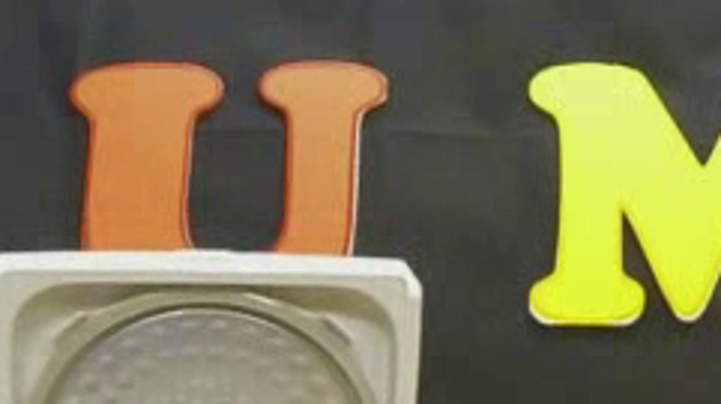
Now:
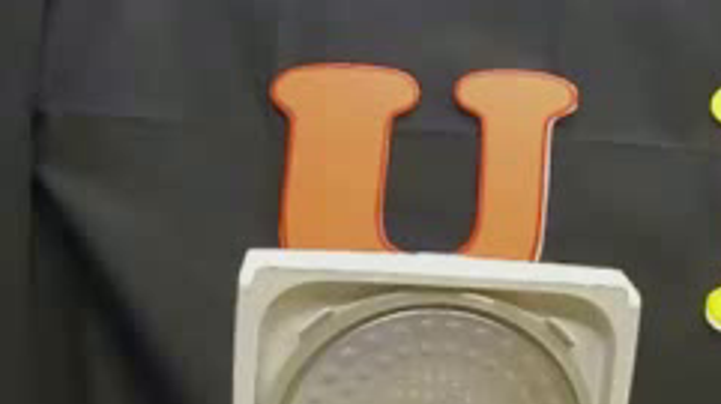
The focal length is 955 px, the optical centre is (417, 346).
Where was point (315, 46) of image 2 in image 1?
[118, 45]
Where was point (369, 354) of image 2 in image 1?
[129, 360]
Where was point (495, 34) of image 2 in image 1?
[303, 26]
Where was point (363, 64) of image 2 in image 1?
[166, 62]
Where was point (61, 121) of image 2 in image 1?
out of view
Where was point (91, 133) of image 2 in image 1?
out of view
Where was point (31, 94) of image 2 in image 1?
out of view
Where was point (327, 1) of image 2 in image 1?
out of view
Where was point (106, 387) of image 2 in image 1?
out of view
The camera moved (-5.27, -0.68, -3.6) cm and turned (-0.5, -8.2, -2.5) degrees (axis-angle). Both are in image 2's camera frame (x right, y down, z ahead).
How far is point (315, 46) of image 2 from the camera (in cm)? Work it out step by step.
Same point in image 1: (118, 45)
Lens distortion: too large to triangulate
Estimated depth ≈ 96.4 cm
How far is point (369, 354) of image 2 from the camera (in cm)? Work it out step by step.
Same point in image 1: (129, 360)
Lens distortion: too large to triangulate
Estimated depth ≈ 53.0 cm
